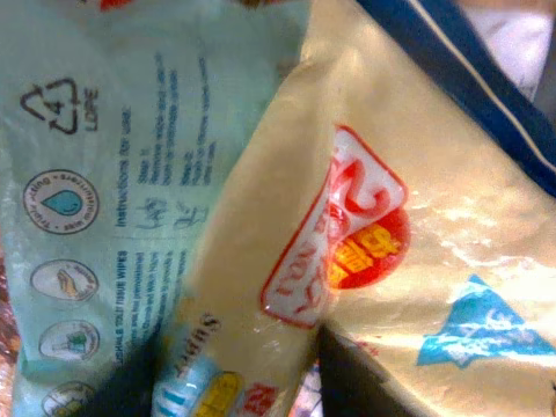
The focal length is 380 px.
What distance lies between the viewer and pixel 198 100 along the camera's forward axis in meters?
0.069

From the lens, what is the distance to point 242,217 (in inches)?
2.77

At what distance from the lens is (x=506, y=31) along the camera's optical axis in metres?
0.128

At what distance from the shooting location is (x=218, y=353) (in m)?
0.072

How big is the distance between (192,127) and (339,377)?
0.175ft

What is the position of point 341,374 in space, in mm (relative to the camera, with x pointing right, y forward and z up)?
(12, 71, -31)

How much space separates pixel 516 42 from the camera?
130 mm

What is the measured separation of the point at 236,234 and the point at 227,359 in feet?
0.081

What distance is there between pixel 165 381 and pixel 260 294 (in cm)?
2.7

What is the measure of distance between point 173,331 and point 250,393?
0.065ft

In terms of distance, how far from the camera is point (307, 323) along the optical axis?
0.250 ft

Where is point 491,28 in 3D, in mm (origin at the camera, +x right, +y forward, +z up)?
(68, 127, 58)

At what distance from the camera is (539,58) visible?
13.3 cm

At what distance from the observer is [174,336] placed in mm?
73

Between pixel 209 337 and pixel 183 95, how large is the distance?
0.151 feet

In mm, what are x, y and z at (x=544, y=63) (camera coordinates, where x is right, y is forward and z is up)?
(89, 134, 49)

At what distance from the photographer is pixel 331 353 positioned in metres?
0.075

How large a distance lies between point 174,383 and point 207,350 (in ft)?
0.033
